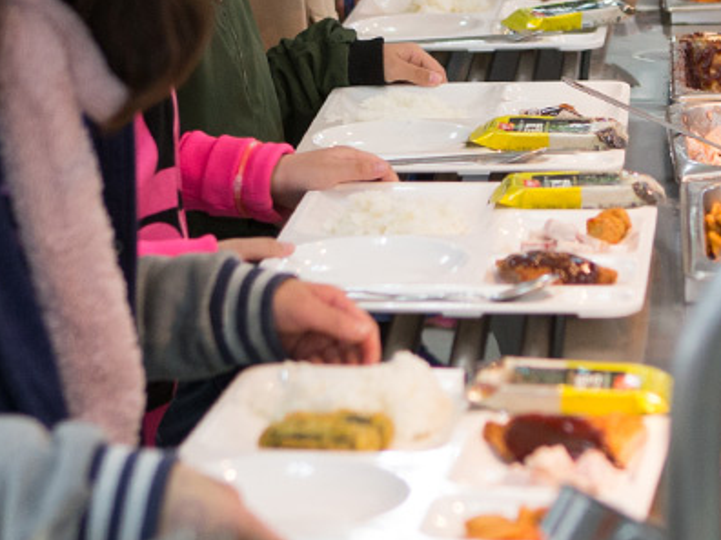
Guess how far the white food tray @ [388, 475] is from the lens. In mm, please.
about 1375 mm
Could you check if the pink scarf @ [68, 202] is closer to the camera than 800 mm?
no
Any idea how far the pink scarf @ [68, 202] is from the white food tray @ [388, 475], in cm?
about 25.7 cm
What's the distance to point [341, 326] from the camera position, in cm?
about 151.0 cm
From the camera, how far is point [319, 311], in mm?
about 1516 mm
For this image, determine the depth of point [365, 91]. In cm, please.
about 207.4 cm
